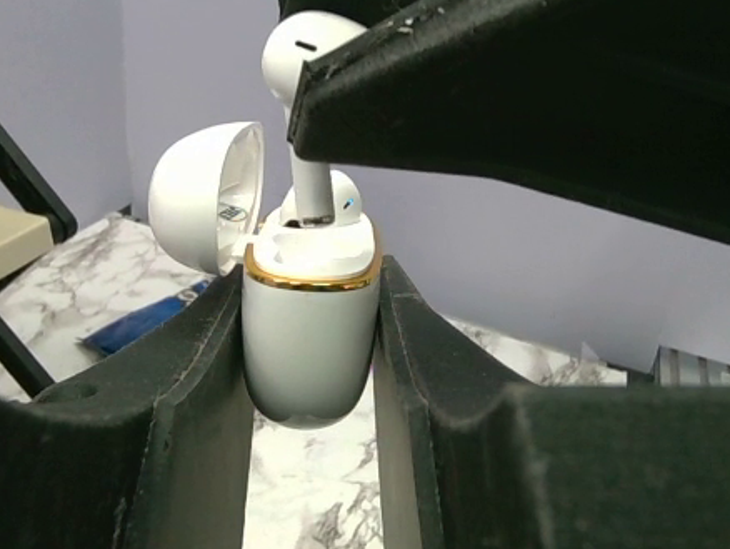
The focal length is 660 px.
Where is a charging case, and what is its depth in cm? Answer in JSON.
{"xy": [312, 281], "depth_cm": 10.3}
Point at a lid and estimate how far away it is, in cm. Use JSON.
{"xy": [204, 194], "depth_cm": 11.7}
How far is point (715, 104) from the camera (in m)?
0.08
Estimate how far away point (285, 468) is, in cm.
55.0
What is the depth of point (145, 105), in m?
0.91
